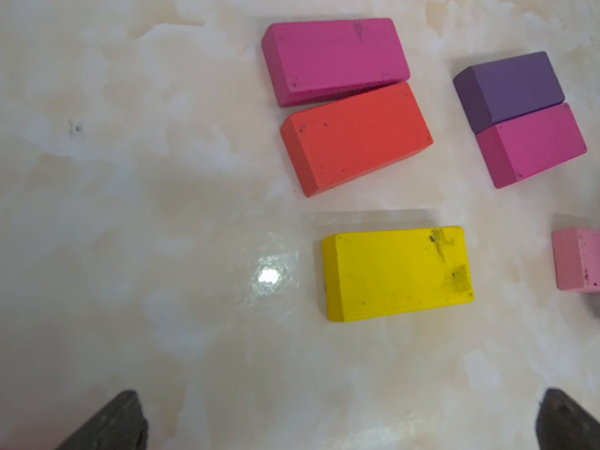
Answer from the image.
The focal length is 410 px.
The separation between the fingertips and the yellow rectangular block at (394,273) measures 6.5cm.
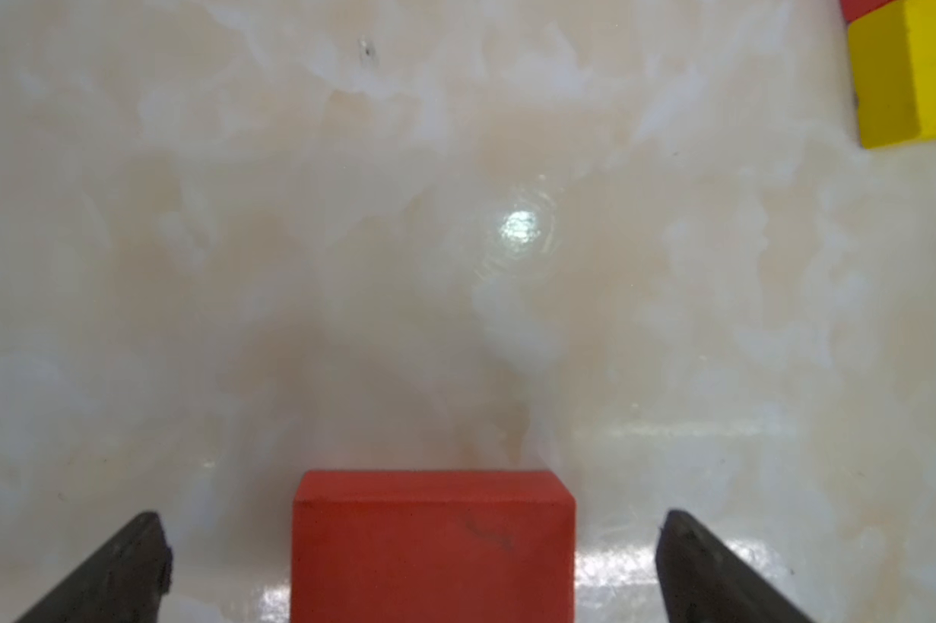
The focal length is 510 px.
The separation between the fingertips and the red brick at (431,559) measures 1.5cm.
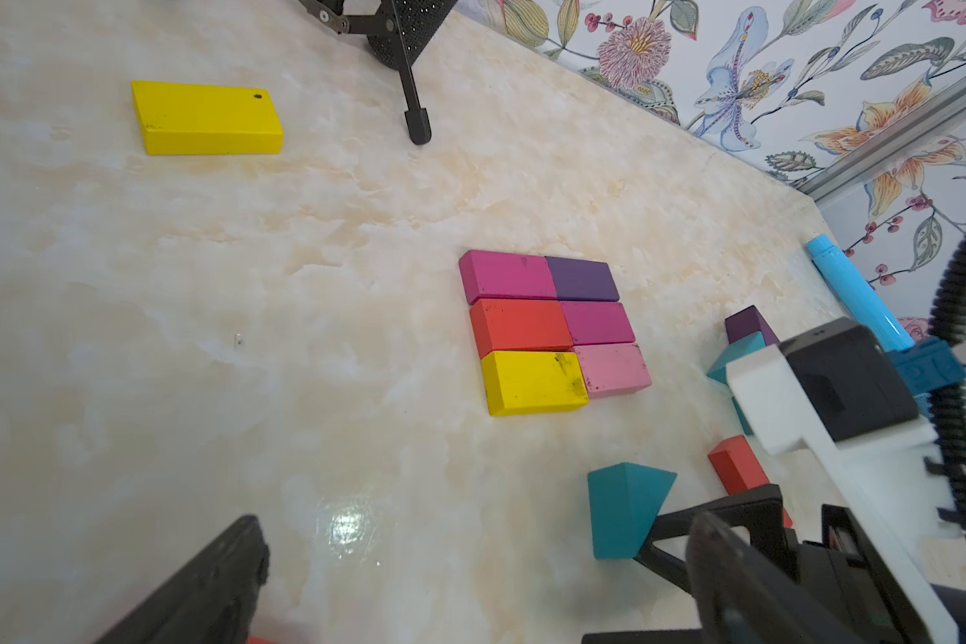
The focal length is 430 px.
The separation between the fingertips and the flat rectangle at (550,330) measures 17.4cm.
